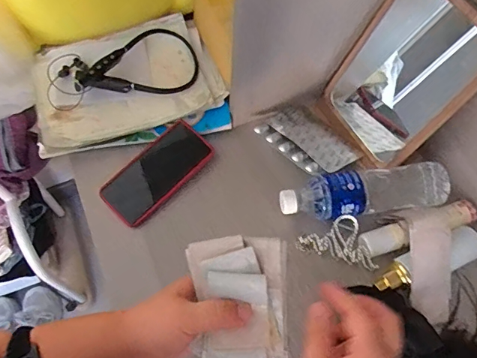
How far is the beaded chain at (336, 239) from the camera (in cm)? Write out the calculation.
Opposite edges: (295, 243), (377, 266)
Actual span ≈ 11.4 cm
Span in pixels = √((377 - 295)² + (266 - 243)²) = 85 px
Focal length ≈ 430 px
Depth = focal length · actual span / span in pixels = 430 · 11.4 / 85 = 57.7 cm
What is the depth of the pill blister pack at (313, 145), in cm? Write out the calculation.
Opposite edges: (270, 112), (339, 170)
Actual span ≈ 13.3 cm
Span in pixels = √((339 - 270)² + (170 - 112)²) = 90 px
Depth = focal length · actual span / span in pixels = 430 · 13.3 / 90 = 63.5 cm
